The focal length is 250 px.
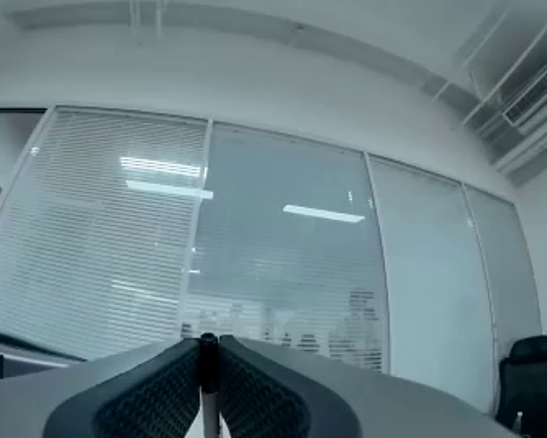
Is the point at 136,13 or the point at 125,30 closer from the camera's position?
the point at 136,13

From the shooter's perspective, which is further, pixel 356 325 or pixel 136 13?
pixel 136 13

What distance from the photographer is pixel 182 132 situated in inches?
53.29

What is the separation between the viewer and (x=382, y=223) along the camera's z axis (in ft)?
4.991

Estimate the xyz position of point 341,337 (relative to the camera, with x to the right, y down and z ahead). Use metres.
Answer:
(0.348, 0.573, 1.172)

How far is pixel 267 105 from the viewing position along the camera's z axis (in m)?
1.621

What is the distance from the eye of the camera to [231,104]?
153.4cm

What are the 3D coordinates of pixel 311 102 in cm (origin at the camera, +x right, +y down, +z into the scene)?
(30.8, -85.8, 177.3)

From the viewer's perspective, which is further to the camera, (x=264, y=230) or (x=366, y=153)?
(x=366, y=153)

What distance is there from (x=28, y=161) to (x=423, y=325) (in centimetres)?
248.1

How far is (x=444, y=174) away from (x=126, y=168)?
2.357 meters

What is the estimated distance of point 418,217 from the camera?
1654mm

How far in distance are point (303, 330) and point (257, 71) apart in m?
1.792

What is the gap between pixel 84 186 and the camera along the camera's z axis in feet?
3.408

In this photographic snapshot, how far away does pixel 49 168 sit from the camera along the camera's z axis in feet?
3.287

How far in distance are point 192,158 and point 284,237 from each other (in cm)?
66.2

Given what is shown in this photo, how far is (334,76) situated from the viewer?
203.4 cm

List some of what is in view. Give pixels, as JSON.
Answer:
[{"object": "thin black marker", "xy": [212, 419]}]
